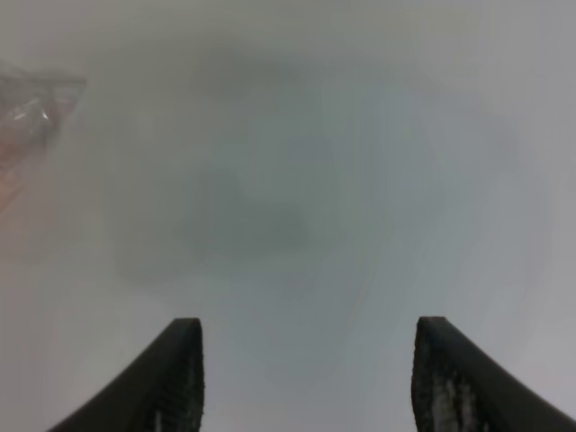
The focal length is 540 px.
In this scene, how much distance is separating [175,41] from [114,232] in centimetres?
11.2

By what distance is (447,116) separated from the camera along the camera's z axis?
290 millimetres

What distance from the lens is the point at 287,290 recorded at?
29.6 centimetres

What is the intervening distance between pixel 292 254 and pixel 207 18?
0.458 ft

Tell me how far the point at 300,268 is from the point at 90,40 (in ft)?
0.576

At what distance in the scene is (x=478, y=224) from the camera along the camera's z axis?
287mm

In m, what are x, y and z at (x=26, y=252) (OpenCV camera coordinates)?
(-0.148, 0.019, 0.311)

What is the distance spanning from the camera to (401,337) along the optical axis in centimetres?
28.9

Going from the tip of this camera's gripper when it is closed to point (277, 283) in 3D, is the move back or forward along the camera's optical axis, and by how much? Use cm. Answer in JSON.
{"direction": "forward", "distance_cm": 17.7}

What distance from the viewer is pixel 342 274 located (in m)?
0.293

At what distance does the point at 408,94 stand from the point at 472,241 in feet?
0.281

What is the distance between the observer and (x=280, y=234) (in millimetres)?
297

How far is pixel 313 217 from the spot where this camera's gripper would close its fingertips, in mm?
179

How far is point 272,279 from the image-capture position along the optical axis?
297mm

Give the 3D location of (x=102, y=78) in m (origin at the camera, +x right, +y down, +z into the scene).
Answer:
(-0.104, -0.080, 0.310)

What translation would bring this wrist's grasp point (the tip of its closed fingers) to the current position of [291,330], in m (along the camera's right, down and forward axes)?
(-0.002, 0.030, 0.175)

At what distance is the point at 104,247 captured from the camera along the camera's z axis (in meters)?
0.307

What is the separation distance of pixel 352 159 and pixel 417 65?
0.061 meters

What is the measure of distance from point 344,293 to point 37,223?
0.178 m

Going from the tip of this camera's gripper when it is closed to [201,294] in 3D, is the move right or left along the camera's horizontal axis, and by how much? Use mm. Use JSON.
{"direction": "left", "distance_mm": 52}

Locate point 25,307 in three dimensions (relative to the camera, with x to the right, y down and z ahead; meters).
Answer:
(-0.148, 0.050, 0.311)

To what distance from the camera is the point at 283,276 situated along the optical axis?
29.6 centimetres
